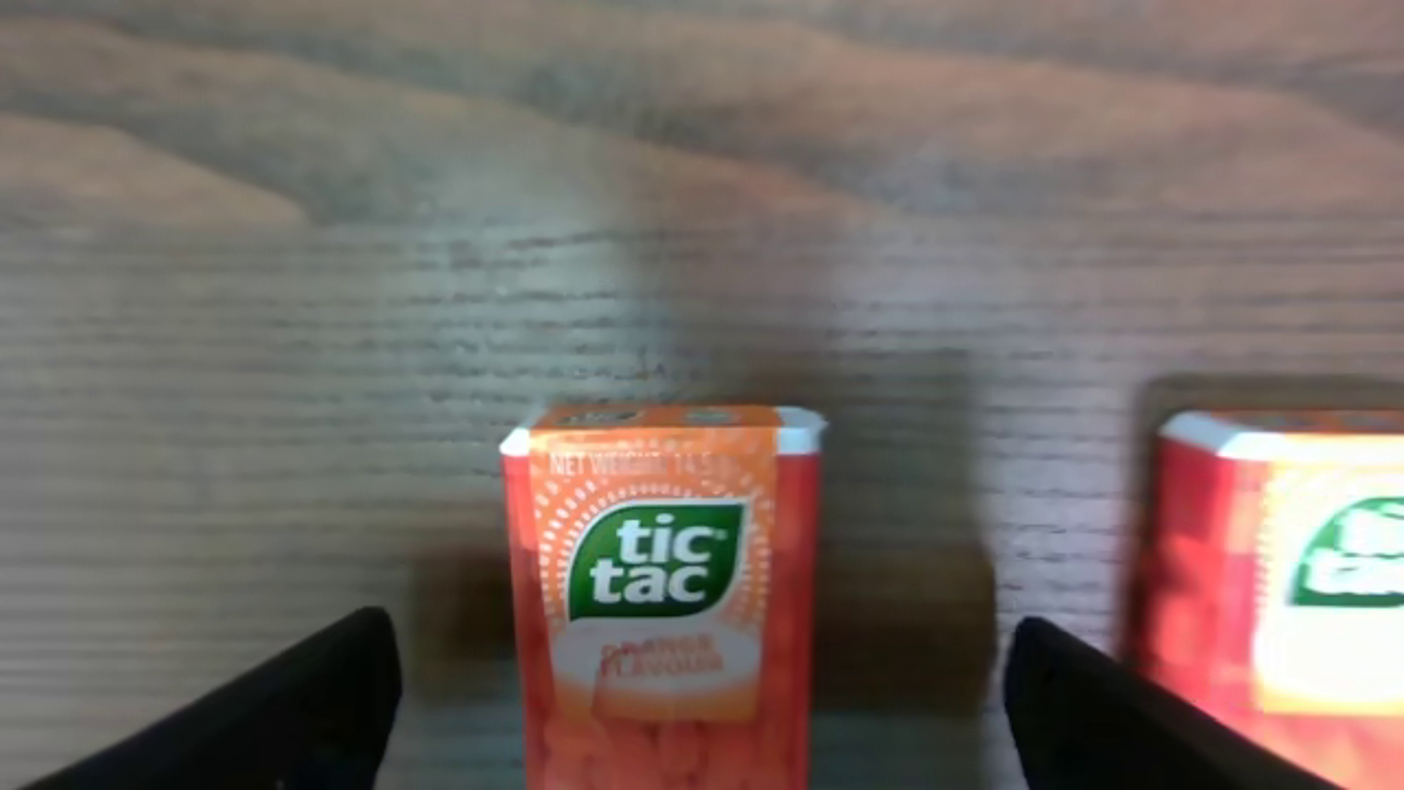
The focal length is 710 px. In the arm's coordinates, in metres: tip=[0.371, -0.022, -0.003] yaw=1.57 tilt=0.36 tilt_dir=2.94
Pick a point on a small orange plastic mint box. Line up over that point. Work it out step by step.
Small orange plastic mint box: pixel (665, 582)
Spot straight below the gripper: (688, 660)
Gap right in the image ≈ -0.003 m
Gap up in the image ≈ 0.015 m
Image right, in the arm's axes = (cos(yaw), sin(yaw)) = (cos(1.57), sin(1.57)) = (0.001, 1.000)
Image up, in the arm's axes = (-sin(yaw), cos(yaw)) = (-1.000, 0.001)
Move = gap right · image right + gap up · image up = -0.003 · (0.001, 1.000) + 0.015 · (-1.000, 0.001) = (-0.015, -0.003) m
New position = tip + move = (0.371, -0.022) + (-0.015, -0.003) = (0.356, -0.025) m
Length of the move = √((-0.015)² + (-0.003)²) = 0.015 m
Lined up before moving (within 0.02 m)? 0.015 < 0.02, so yes
